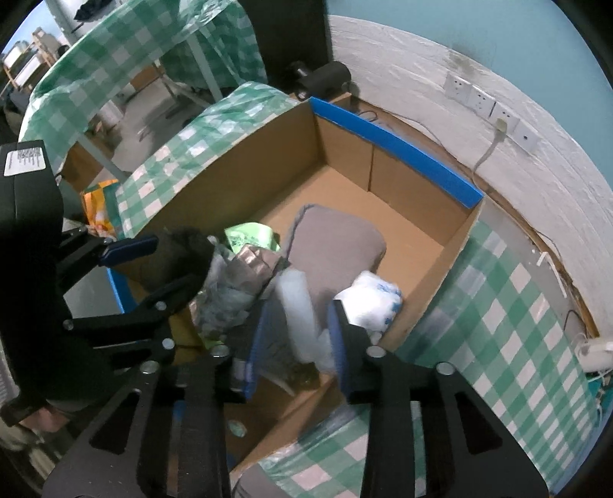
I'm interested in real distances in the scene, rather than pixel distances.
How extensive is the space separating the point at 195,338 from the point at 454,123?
35.11 inches

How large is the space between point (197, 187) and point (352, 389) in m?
0.226

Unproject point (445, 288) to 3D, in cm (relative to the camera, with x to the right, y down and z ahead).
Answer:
(16.7, 4.5, 22.5)

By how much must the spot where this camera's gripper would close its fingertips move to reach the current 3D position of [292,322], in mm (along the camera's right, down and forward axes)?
(-4, 22, 49)

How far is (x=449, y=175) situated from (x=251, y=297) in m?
0.215

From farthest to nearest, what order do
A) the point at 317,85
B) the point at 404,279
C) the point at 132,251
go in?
the point at 317,85, the point at 404,279, the point at 132,251

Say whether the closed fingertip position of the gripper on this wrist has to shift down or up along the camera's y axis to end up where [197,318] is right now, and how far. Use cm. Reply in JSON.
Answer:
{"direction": "down", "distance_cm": 3.5}

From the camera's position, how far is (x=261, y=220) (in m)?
0.311

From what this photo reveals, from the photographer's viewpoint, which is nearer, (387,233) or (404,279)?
(404,279)

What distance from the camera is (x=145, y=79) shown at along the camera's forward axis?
5.222 feet

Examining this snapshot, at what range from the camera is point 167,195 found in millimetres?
375

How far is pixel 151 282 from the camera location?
159 mm

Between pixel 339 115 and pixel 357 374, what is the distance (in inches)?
9.88

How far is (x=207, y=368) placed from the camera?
0.224 feet

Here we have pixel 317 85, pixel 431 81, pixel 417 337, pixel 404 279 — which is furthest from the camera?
pixel 317 85

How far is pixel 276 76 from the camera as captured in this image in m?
0.708

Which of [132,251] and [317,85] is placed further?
[317,85]

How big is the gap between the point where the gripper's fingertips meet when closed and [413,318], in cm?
7.4

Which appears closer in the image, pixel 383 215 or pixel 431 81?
pixel 383 215

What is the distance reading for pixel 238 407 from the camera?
0.203 meters

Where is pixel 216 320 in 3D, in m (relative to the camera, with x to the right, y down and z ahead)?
(-0.077, 0.069, 0.211)

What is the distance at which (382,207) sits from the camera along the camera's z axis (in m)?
0.288

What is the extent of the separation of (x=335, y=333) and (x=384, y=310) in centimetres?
8.5

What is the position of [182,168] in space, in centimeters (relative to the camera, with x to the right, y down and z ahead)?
(-21.3, -14.9, 39.0)

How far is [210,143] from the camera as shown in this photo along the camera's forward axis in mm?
402

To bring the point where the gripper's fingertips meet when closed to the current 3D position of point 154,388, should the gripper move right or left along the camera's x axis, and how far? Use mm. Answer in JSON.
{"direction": "left", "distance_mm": 46}

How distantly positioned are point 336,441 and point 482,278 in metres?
0.241
